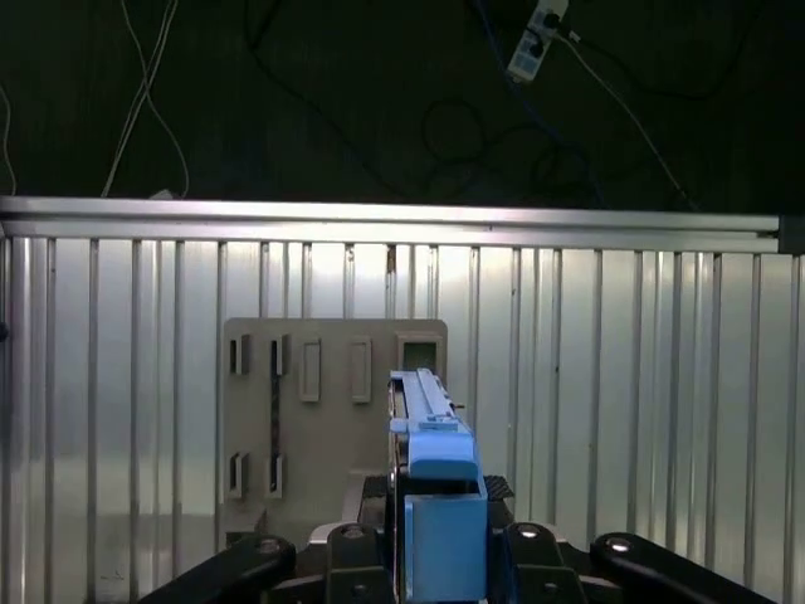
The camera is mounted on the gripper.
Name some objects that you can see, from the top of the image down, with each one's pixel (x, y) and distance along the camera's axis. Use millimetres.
- black cable: [253, 44], 1295 mm
- white power strip: [522, 67], 1305 mm
- black cable: [635, 81], 1319 mm
- white cable: [144, 92], 1292 mm
- blue cable: [549, 130], 1313 mm

